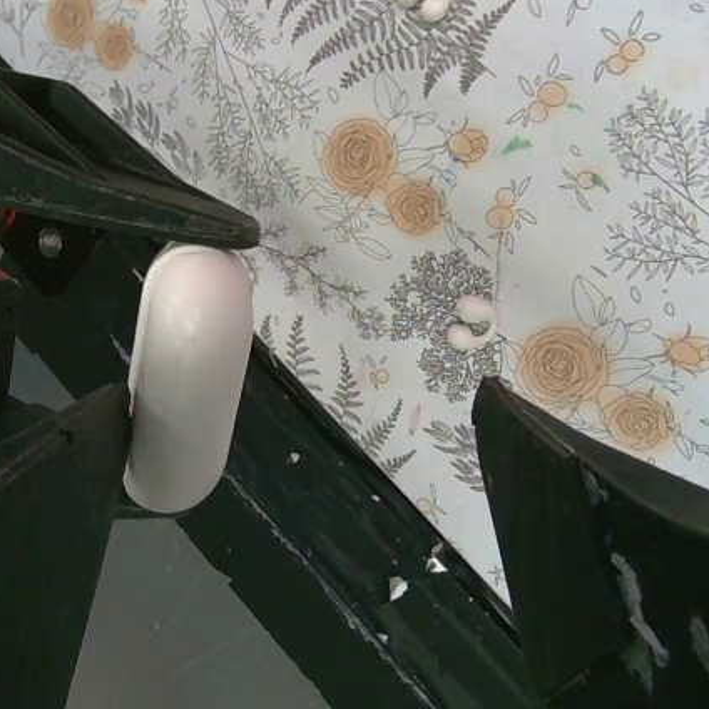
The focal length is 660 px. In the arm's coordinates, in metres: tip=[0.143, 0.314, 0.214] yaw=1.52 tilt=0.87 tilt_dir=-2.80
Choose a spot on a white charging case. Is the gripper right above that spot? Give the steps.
White charging case: pixel (196, 311)
Spot straight below the gripper: (467, 324)
Error right in the image ≈ -0.020 m
Error up in the image ≈ 0.020 m
Image right, in the arm's axes = (cos(yaw), sin(yaw)) = (cos(1.52), sin(1.52)) = (0.051, 0.999)
Image up, in the arm's axes = (-sin(yaw), cos(yaw)) = (-0.999, 0.051)
Move = error right × image right + error up × image up = -0.020 × (0.051, 0.999) + 0.020 × (-0.999, 0.051) = (-0.021, -0.019) m
Goal = tip + move = (0.143, 0.314) + (-0.021, -0.019) = (0.122, 0.295) m
Length of the move = √((-0.021)² + (-0.019)²) = 0.028 m
Lined up (within 0.02 m)? 0.028 ≥ 0.02, so no
